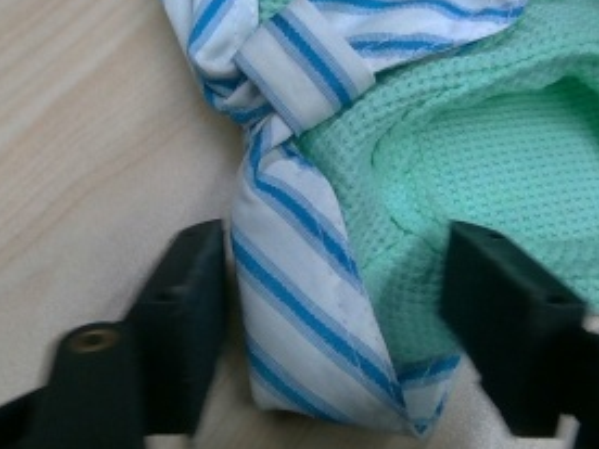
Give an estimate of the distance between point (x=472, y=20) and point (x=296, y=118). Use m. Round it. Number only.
0.04
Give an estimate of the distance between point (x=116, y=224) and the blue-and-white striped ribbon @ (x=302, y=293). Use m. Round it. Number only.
0.06
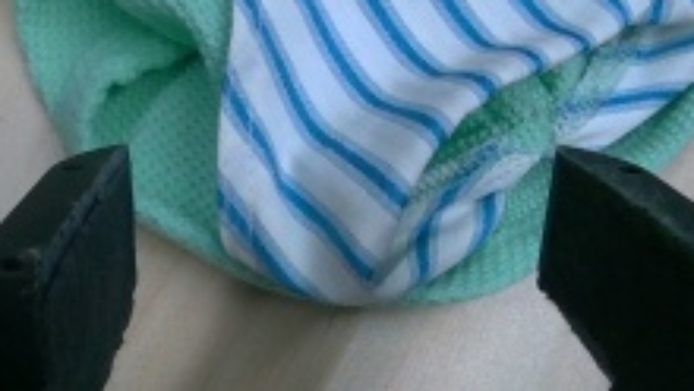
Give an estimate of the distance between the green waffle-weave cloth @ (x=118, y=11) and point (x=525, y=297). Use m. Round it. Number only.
0.11
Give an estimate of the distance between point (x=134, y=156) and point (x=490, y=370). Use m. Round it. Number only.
0.09
